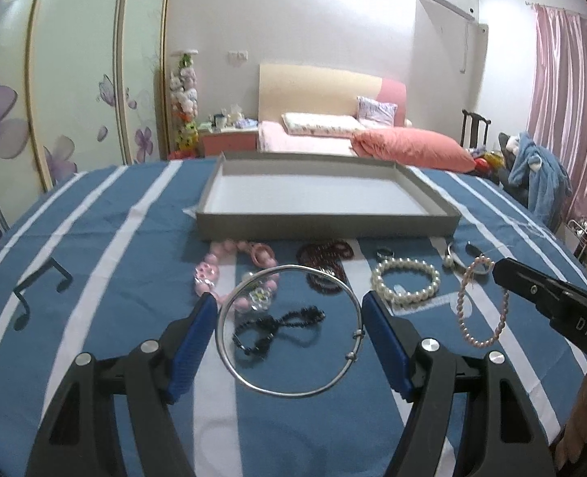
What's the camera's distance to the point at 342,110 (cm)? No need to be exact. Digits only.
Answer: 210
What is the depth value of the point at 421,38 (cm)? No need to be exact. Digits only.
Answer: 174
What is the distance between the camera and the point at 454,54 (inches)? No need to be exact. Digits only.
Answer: 73
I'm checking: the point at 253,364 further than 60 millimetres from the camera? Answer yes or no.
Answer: Yes
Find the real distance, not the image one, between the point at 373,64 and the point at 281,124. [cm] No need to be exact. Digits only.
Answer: 115
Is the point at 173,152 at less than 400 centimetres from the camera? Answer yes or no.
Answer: Yes
